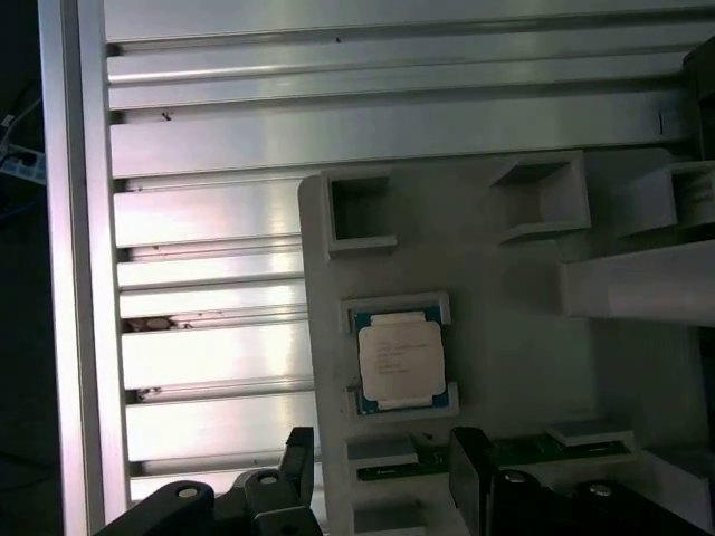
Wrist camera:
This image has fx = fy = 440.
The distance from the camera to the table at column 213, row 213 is 250 mm.
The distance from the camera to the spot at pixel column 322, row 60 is 256 mm.
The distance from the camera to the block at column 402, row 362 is 228 mm.
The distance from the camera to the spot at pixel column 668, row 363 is 246 mm.
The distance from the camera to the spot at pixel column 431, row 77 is 256 mm.
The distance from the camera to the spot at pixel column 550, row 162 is 212 mm.
